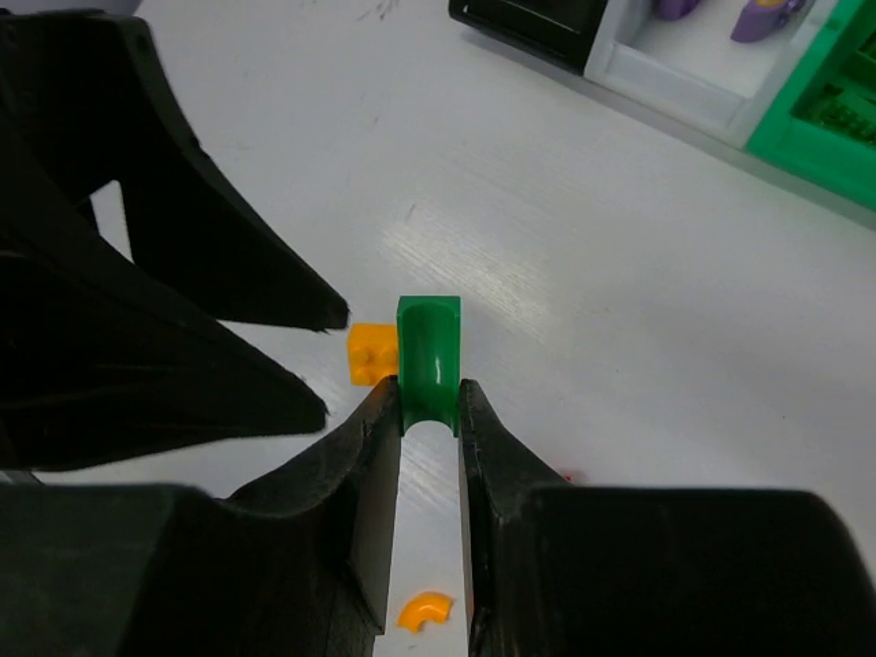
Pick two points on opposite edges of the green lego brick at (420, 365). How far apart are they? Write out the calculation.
Physical span ≈ 1.5 cm
Edges: (398, 365), (459, 365)
Apparent span = 459 − 398 = 61 px
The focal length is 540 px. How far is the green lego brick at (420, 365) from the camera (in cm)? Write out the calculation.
Distance from the camera = focal length × physical span / apparent span = 540 × 1.5 / 61 = 13.3 cm
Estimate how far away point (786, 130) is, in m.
0.330
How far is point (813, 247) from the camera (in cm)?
35.8
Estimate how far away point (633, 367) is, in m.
0.375
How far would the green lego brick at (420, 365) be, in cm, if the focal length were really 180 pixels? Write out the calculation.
Distance from the camera = focal length × physical span / apparent span = 180 × 1.5 / 61 = 4.4 cm
